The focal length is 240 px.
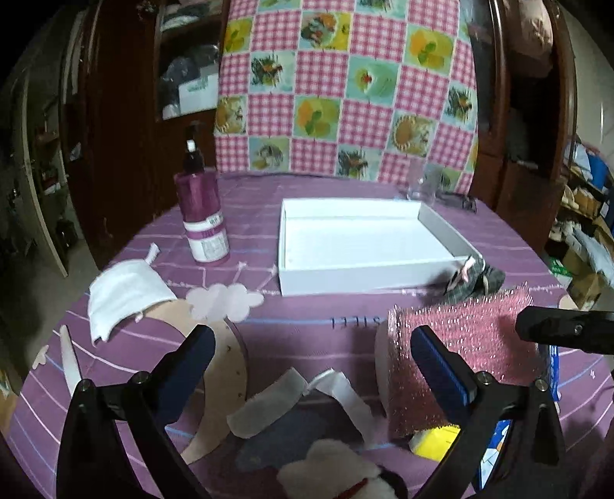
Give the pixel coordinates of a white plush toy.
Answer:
(337, 474)

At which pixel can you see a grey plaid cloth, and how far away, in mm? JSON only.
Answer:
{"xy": [477, 279], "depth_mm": 189}

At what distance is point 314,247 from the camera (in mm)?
346

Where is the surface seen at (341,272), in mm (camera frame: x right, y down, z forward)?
(36, 24, 247)

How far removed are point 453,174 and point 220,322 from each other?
0.679m

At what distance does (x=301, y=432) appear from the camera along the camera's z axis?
13.7 centimetres

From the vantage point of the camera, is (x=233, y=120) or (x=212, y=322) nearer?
(x=212, y=322)

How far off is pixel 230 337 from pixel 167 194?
0.749m

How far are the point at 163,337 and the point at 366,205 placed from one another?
0.366 meters

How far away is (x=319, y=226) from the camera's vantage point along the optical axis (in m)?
0.399

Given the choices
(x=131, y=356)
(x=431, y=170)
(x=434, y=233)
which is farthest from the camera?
(x=431, y=170)

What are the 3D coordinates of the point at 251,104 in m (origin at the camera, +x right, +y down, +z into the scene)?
(-0.148, -0.387, 0.535)

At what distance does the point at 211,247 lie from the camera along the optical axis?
11.69 inches

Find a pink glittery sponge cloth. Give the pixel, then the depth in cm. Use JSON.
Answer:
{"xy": [473, 347], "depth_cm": 10.1}

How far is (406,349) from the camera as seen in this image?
118 millimetres

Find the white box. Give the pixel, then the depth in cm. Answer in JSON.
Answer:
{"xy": [345, 277], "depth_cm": 25.1}

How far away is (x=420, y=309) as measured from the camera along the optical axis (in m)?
0.131

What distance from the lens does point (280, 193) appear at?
0.549 metres

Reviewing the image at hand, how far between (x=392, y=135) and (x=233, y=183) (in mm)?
447

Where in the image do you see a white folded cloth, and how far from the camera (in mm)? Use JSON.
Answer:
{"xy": [125, 293], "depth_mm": 232}

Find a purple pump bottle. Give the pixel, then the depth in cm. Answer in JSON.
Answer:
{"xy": [202, 219], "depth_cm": 27.5}

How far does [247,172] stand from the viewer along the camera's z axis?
66.4 centimetres

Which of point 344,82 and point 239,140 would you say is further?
point 239,140
